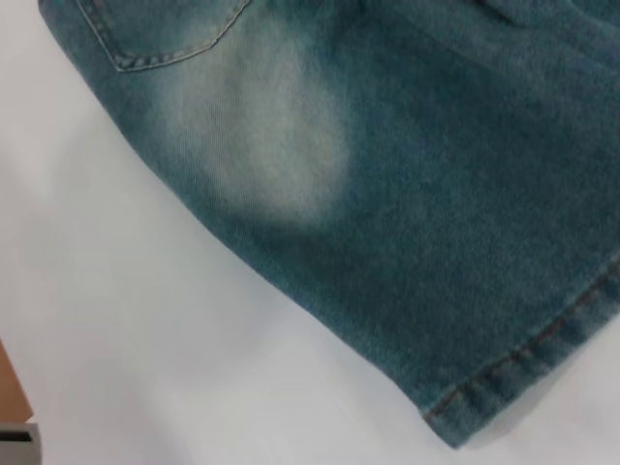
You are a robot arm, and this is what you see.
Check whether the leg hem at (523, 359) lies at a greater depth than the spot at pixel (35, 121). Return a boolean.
false
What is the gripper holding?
Nothing that can be seen
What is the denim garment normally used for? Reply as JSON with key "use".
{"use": "wearing as clothing"}
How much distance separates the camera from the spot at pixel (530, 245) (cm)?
approximately 25 cm
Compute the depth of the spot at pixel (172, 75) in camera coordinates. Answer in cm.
approximately 34 cm
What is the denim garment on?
The denim garment is on a white surface.
